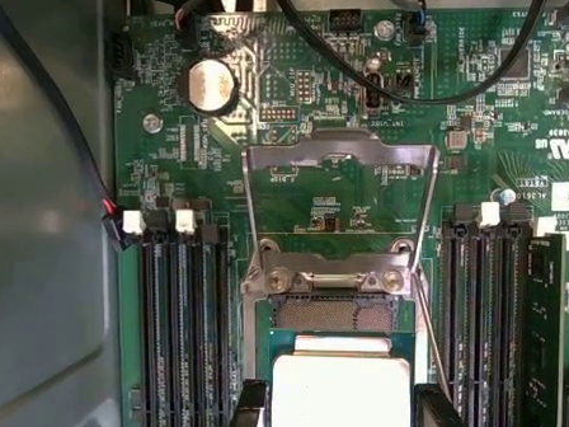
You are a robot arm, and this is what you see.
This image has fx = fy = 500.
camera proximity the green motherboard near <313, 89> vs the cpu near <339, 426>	The cpu
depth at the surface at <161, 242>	19.6 cm
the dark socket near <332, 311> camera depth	20.0 cm
